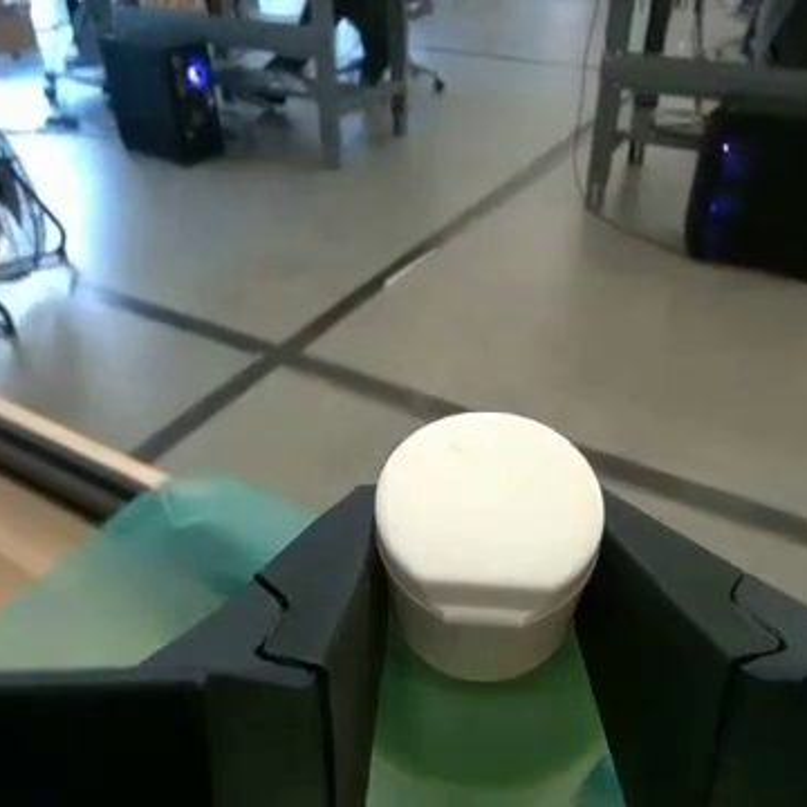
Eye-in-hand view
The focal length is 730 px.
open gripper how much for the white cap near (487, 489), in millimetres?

25

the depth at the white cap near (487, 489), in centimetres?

8.9

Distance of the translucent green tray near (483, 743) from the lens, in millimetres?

95

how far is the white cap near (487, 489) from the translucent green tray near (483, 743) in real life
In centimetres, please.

3.5

